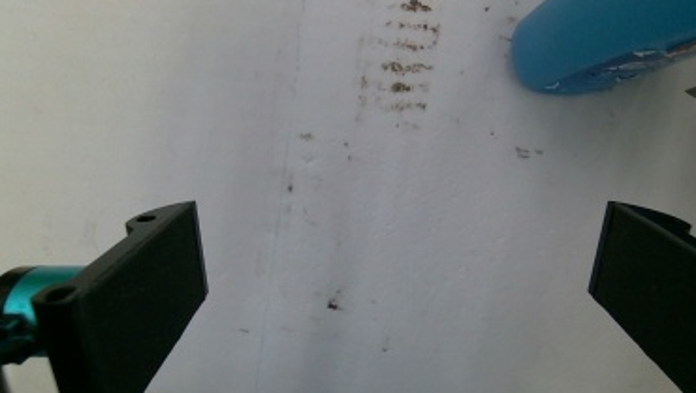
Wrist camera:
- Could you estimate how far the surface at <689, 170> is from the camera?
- 0.233 m.
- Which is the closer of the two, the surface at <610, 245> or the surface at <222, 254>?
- The surface at <610, 245>.
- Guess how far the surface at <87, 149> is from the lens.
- 0.246 m.
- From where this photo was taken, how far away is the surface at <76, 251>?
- 0.253 m.
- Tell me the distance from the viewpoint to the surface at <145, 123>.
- 0.243 m.
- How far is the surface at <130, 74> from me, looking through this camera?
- 0.240 m.
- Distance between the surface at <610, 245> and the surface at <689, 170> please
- 0.201 m.
